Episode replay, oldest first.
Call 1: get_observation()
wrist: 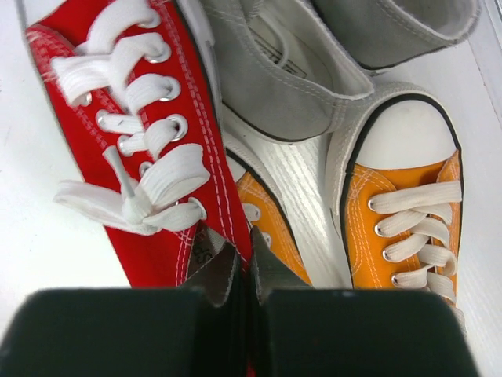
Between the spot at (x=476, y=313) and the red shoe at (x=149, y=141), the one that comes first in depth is the red shoe at (x=149, y=141).
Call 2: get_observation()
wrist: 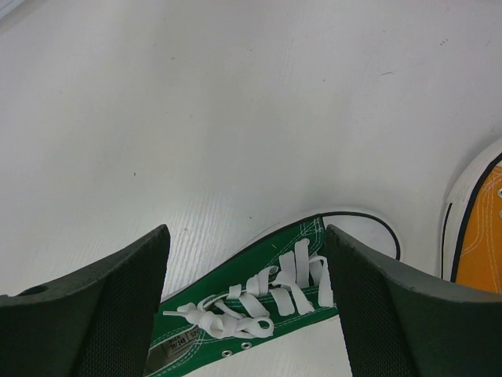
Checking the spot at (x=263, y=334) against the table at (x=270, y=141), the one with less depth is the spot at (x=263, y=334).
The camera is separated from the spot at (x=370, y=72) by 0.310 m.
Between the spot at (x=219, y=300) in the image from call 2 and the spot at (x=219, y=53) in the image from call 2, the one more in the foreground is the spot at (x=219, y=300) in the image from call 2.
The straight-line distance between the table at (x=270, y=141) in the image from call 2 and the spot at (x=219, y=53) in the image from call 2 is 0.118 m.
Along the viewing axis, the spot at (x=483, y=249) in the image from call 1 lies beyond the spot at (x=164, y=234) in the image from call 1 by 0.110 m.
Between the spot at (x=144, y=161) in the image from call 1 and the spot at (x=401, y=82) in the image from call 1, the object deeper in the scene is the spot at (x=401, y=82) in the image from call 1.
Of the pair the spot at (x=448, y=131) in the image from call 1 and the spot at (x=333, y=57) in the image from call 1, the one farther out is the spot at (x=448, y=131) in the image from call 1.
